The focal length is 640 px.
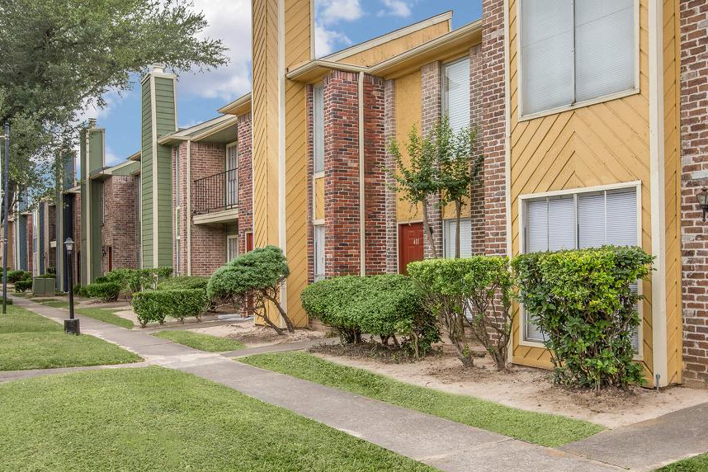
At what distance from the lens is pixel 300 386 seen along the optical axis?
27.0 feet

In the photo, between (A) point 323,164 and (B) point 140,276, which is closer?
(A) point 323,164

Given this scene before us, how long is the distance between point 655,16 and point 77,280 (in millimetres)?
35242

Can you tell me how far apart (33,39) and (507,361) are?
23364 millimetres

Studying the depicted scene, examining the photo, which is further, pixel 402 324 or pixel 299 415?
pixel 402 324

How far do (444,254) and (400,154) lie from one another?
8.19ft

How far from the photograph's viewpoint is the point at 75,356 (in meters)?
10.7

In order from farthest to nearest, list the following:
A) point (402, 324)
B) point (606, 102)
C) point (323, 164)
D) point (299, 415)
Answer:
point (323, 164) → point (402, 324) → point (606, 102) → point (299, 415)

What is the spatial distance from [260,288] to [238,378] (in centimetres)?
410

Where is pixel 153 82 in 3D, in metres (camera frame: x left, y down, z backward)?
(7.65, -5.84, -25.36)

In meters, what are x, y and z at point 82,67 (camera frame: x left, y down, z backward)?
(10.92, -6.80, -27.03)

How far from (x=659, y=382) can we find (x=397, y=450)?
3612 mm

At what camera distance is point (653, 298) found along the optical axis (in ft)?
23.7

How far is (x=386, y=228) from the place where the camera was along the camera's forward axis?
14.5m

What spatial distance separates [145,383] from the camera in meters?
8.07

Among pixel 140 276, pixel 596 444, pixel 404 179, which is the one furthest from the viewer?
pixel 140 276

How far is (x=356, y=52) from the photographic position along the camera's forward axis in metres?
15.0

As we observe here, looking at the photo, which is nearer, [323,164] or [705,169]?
[705,169]

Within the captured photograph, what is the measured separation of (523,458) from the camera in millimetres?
5043

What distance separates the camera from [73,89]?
26.2 meters

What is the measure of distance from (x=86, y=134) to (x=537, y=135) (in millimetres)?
24457

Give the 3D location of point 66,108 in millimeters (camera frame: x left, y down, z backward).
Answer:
(11423, -5058, -26607)

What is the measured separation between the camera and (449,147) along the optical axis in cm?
1156
